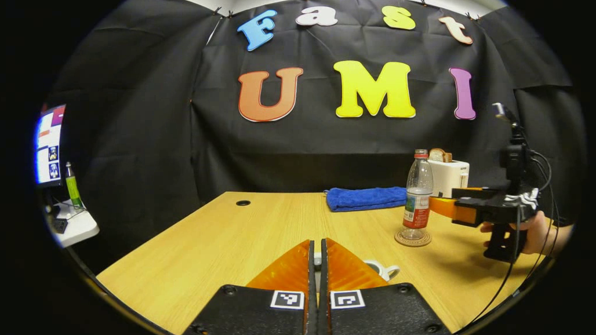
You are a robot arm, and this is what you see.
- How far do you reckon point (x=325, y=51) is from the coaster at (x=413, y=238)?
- The distance from point (x=325, y=51) to the coaster at (x=413, y=238) is 87.1 cm.
